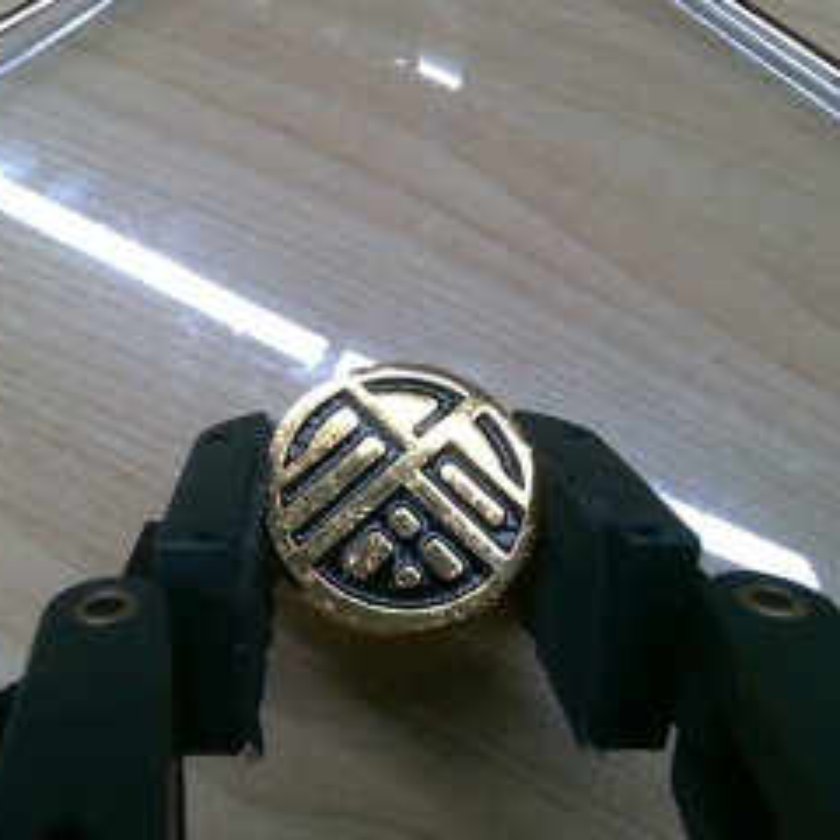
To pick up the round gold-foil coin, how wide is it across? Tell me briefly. The round gold-foil coin: about 0.028 m.
